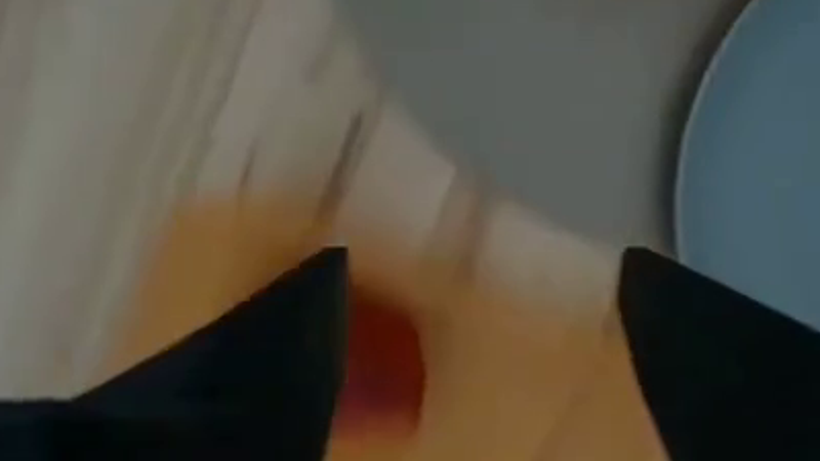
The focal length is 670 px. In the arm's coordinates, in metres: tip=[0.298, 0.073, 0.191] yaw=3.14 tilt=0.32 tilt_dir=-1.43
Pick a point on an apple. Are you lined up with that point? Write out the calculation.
Apple: pixel (380, 363)
Going straight down, the gripper lands at: (478, 194)
Error right in the picture ≈ -0.041 m
Error up in the picture ≈ -0.066 m
Picture right, in the arm's axes = (cos(yaw), sin(yaw)) = (cos(3.14), sin(3.14)) = (-1.000, 0.002)
Picture up, in the arm's axes = (-sin(yaw), cos(yaw)) = (-0.002, -1.000)
Move = error right × picture right + error up × picture up = -0.041 × (-1.000, 0.002) + (-0.066) × (-0.002, -1.000) = (0.041, 0.066) m
Target = tip + move = (0.298, 0.073) + (0.041, 0.066) = (0.339, 0.139) m
Length of the move = √(0.041² + 0.066²) = 0.078 m
Lined up (within 0.02 m)? 0.078 ≥ 0.02, so no
